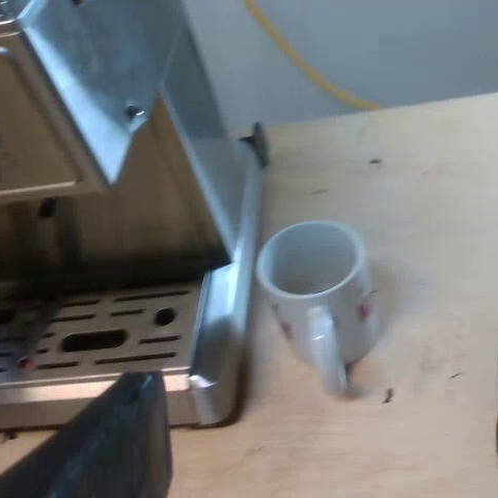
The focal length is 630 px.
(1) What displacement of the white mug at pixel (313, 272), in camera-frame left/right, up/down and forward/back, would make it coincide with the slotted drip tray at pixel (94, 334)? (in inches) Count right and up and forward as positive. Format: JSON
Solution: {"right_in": -7.0, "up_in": -2.0, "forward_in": -0.5}
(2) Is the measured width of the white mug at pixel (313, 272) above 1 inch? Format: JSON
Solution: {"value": true}
